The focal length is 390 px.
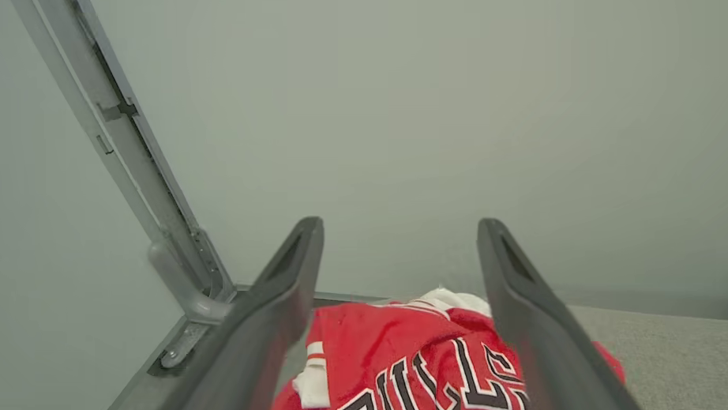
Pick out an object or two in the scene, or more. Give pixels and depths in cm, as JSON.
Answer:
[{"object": "garment", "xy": [428, 403], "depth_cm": 22.4}]

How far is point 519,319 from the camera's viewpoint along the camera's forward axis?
76 millimetres

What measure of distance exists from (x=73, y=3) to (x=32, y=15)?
0.063m

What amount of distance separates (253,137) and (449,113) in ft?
1.062

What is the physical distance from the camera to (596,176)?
19.54 inches

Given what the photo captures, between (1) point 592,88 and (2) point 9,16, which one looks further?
(2) point 9,16

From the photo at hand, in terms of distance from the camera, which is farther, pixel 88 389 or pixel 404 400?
pixel 88 389

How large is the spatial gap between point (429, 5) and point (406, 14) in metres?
0.031

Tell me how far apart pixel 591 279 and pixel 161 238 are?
77.0 centimetres

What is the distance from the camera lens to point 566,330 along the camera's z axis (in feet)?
0.224

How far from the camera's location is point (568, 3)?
16.02 inches

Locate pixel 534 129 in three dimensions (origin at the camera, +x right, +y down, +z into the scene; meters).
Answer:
(0.224, -0.099, 0.491)

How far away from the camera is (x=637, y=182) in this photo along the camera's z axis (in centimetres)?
48.3

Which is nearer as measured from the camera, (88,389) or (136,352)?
(88,389)

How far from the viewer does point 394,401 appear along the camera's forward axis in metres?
0.231

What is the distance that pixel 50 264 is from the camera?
0.583 m

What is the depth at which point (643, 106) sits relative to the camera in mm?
434

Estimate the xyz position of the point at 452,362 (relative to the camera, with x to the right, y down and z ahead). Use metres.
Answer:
(0.056, 0.099, 0.237)
